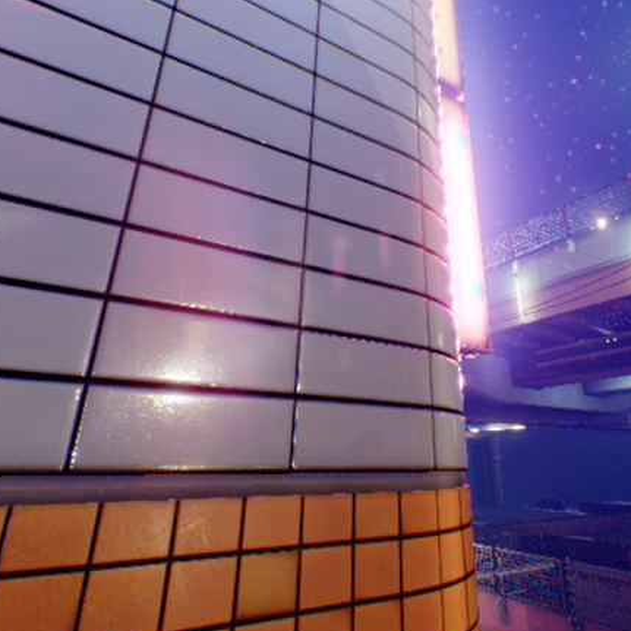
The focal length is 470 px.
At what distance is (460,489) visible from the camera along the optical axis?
7.64 feet

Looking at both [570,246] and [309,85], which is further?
[570,246]

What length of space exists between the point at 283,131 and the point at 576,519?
37663 millimetres

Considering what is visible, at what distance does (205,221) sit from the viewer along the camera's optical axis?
192cm

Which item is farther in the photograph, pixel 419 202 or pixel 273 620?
pixel 419 202

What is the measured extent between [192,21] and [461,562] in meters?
2.78

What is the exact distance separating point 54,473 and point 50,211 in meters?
0.84

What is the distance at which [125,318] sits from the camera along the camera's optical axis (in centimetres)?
171

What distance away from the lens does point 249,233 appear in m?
2.00

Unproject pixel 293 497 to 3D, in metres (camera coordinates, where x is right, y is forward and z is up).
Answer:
(-0.07, 1.84, -0.65)

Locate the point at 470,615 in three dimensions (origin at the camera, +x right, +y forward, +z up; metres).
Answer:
(0.70, 2.21, -1.31)

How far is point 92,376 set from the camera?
1627 mm

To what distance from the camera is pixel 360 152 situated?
2404mm

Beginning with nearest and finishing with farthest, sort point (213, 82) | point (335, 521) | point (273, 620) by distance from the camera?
point (273, 620) → point (335, 521) → point (213, 82)

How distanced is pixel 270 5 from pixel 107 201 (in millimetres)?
1460

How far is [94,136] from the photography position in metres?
1.79

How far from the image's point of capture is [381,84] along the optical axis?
2.61m

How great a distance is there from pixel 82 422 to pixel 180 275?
569 mm

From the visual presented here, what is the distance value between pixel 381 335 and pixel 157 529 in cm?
113

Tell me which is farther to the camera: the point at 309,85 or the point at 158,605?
the point at 309,85

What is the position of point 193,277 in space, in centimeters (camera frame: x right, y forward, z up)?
(-46, 185, 16)

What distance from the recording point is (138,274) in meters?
1.75

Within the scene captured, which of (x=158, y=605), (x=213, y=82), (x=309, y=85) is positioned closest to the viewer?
(x=158, y=605)
